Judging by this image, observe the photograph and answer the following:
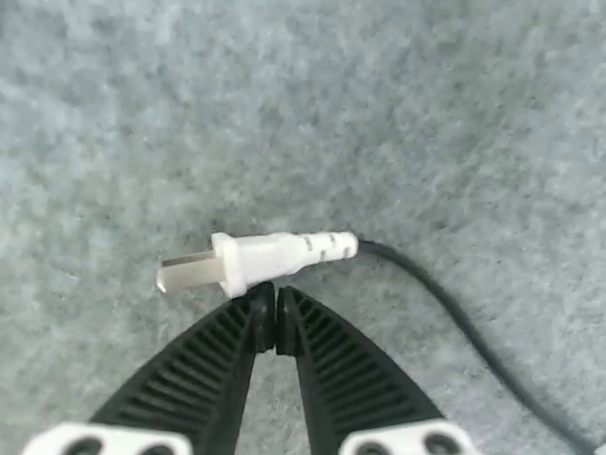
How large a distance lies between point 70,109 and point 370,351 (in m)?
0.096

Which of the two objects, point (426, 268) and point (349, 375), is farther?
point (426, 268)

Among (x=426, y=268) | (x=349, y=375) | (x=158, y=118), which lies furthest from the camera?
(x=426, y=268)

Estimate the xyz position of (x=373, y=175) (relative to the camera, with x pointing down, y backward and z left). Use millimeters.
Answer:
(-15, -127, -21)

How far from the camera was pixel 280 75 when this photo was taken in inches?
4.61

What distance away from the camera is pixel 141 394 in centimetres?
8.5

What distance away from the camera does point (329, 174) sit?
0.413 feet

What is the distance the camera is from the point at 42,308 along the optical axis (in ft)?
0.414

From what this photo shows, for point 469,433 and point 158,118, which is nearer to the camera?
point 158,118

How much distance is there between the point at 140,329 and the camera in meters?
0.131

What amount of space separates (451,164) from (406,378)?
0.067 m

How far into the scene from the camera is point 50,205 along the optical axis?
119 mm

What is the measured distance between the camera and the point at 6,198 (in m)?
0.118

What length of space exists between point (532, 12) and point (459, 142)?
40 millimetres

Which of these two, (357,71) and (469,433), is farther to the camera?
(469,433)

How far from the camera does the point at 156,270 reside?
0.127 metres

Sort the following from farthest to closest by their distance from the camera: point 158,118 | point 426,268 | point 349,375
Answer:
point 426,268
point 158,118
point 349,375

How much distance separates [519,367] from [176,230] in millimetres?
124

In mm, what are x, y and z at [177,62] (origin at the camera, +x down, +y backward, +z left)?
(-43, -114, 32)

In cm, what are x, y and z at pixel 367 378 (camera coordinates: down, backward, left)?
(3.2, -9.2, -1.4)

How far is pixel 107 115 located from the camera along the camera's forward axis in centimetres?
11.5

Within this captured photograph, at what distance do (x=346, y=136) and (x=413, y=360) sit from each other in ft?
0.253

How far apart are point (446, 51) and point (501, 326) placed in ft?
0.294
